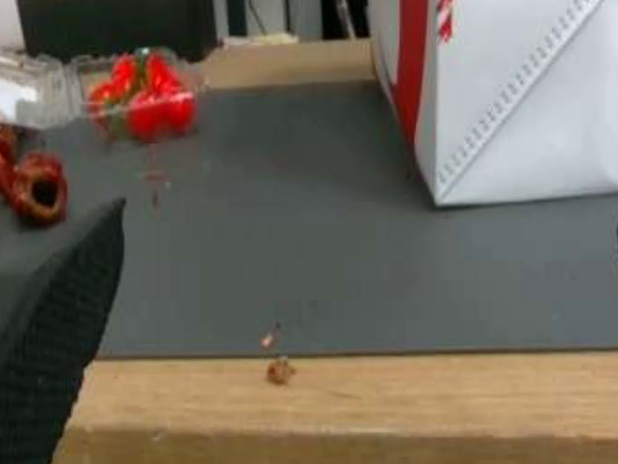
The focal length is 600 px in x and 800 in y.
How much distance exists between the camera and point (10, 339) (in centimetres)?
8.2

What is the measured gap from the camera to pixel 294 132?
461 mm

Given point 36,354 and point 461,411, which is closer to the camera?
point 36,354

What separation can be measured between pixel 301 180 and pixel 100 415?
0.192 meters

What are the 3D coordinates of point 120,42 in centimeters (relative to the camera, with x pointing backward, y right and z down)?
(-75.0, -23.7, -18.0)

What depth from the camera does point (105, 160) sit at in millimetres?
435

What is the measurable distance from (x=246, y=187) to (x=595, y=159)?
19.8 centimetres

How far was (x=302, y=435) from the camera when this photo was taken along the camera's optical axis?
18.9cm

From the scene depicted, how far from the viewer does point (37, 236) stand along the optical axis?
1.101 feet

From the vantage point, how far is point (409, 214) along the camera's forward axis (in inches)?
12.40

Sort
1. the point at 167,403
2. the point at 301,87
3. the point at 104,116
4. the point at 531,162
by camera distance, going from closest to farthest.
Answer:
the point at 167,403
the point at 531,162
the point at 104,116
the point at 301,87

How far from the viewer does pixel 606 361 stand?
20.1 centimetres

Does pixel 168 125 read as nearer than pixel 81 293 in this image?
No

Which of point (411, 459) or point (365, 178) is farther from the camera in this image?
point (365, 178)

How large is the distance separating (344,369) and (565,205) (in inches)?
6.29

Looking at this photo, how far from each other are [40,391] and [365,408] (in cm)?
12.4

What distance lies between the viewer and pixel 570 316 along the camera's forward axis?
0.225 m

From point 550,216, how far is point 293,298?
13.9cm

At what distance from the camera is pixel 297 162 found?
0.399m

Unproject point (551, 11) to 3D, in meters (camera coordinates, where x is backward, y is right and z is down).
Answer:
(-0.287, 0.120, -0.081)

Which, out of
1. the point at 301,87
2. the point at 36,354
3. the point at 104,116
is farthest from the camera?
the point at 301,87

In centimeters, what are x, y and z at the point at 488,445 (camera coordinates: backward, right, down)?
(-18.0, 5.4, 4.8)

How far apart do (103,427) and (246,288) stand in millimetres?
82
